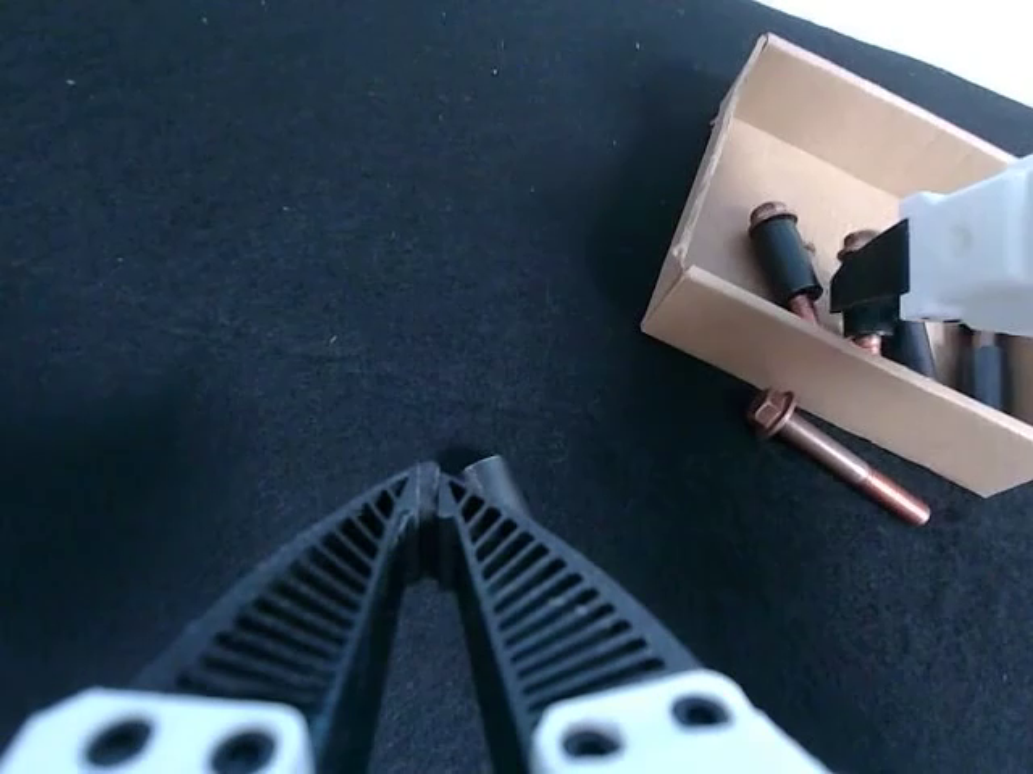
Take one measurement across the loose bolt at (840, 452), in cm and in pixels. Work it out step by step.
Real span ≈ 6.8 cm
Edges: (754, 400), (924, 503)
Span in pixels = √((924 - 754)² + (503 - 400)²) = 199 px
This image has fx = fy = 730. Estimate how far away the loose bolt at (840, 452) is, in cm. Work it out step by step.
Distance from the camera = focal length · real span / span in pixels = 730 · 6.8 / 199 = 24.9 cm
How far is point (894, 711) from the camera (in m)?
0.226
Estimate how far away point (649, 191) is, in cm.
31.2
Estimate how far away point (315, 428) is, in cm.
23.1
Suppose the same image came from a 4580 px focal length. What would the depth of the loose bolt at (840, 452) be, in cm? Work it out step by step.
Distance from the camera = focal length · real span / span in pixels = 4580 · 6.8 / 199 = 156.5 cm
